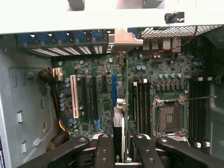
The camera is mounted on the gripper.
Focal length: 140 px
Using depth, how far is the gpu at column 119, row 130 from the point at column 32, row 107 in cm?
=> distance from the gpu at column 119, row 130 to the point at column 32, row 107 is roughly 13.5 centimetres
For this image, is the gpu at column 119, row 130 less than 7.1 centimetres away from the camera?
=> Nope
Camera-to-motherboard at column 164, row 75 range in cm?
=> The distance from the camera to the motherboard at column 164, row 75 is 28.1 centimetres.
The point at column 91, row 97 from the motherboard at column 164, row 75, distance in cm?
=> The distance of the point at column 91, row 97 from the motherboard at column 164, row 75 is about 15.8 centimetres.
